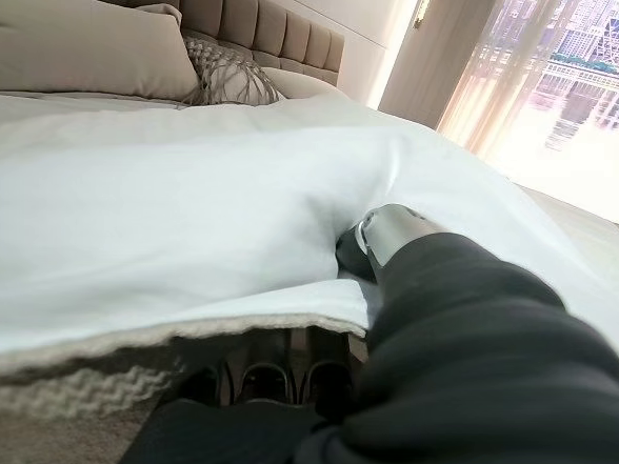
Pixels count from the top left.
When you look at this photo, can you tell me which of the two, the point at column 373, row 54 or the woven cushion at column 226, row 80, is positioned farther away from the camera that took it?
The farther one is the point at column 373, row 54.
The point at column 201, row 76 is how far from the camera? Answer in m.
1.042 m, roughly.
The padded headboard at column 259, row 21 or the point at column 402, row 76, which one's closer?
The padded headboard at column 259, row 21, I think.
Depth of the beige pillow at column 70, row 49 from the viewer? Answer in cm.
Approximately 75.2 cm.
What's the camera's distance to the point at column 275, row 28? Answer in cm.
150.5 cm.
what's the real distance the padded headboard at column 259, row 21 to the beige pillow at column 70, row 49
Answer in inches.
Approximately 35.8 in.
